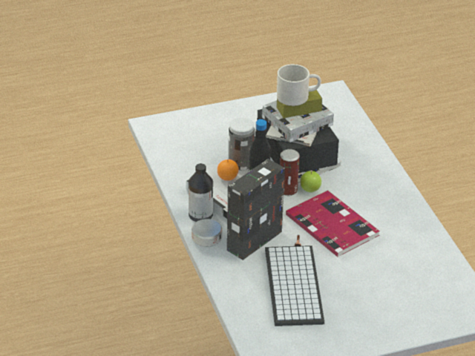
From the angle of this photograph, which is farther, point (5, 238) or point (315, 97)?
point (5, 238)

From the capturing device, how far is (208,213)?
163.51 inches

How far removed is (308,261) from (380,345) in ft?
1.145

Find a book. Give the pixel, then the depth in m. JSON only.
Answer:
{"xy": [332, 223], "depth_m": 4.141}

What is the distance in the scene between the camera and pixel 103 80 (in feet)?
19.534

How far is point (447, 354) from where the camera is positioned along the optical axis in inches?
187.79

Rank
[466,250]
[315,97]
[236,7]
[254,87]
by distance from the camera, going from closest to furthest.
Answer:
1. [315,97]
2. [466,250]
3. [254,87]
4. [236,7]

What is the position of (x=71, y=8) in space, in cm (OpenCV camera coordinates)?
(-71.1, -72.7, 637.6)

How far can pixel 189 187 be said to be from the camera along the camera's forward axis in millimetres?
4106

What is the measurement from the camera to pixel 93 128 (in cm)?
569.8

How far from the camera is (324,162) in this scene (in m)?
4.324

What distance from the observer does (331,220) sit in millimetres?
4151

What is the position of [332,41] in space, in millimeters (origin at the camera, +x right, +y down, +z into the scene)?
(395, -571, 6206)

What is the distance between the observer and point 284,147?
167.68 inches

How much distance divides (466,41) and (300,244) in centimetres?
240.8

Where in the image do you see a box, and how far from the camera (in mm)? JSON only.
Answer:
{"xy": [255, 208], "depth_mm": 3970}

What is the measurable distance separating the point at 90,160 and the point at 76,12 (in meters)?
1.046

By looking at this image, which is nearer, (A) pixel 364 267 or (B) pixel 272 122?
(A) pixel 364 267

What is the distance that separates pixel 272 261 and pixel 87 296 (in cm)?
113.0
